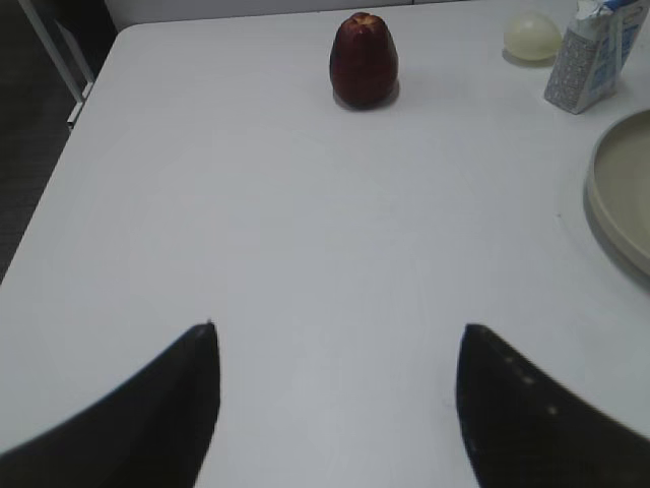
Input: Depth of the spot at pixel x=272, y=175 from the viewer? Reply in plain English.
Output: 45.9 cm.
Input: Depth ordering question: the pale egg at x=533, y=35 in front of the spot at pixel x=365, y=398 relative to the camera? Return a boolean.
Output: False
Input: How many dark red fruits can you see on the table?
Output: Just one.
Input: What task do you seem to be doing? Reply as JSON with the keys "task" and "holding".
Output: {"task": "unclear, perhaps picking up or sorting things on a table", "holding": null}
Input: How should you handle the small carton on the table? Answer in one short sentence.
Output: Grip it gently by its sides so that you don't crush it.
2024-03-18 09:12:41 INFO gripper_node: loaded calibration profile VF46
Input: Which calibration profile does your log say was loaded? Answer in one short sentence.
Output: The log says calibration profile VF46 was loaded.
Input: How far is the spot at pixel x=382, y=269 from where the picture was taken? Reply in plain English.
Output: Maybe 38.4 cm.
